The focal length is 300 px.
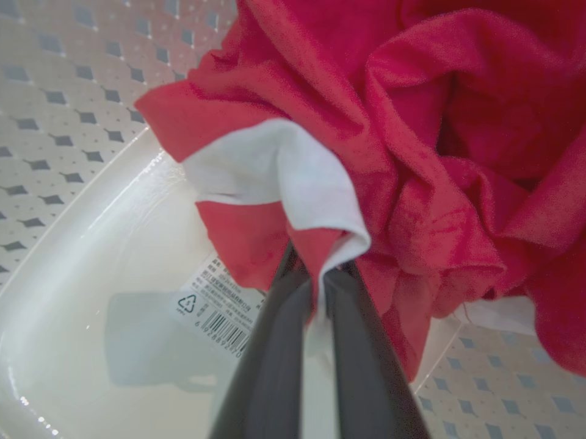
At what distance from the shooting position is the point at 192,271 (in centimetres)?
15.8

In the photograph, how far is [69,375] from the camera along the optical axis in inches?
6.17

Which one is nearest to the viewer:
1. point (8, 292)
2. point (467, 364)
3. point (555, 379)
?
point (555, 379)

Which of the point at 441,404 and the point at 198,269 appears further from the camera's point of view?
the point at 198,269

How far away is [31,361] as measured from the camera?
154 millimetres

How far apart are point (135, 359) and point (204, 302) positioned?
0.045m

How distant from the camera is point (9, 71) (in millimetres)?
94

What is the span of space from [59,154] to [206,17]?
0.283 feet

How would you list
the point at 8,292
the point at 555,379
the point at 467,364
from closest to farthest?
the point at 555,379 < the point at 467,364 < the point at 8,292

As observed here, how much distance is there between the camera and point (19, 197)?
0.133 metres

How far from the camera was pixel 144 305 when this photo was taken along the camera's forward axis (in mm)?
157

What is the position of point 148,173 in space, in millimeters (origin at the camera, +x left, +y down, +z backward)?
(72, -23, -154)

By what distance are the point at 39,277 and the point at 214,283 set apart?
8.2 cm

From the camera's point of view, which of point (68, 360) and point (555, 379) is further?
point (68, 360)

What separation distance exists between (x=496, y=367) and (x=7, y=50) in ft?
0.670

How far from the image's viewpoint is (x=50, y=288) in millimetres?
153

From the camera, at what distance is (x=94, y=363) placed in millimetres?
158

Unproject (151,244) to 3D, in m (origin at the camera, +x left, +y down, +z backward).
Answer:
(0.070, 0.012, -0.156)

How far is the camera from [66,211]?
149 mm

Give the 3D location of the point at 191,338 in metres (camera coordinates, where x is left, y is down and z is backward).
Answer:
(0.051, 0.061, -0.159)

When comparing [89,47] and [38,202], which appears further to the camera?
[38,202]

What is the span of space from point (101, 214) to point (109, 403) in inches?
3.81
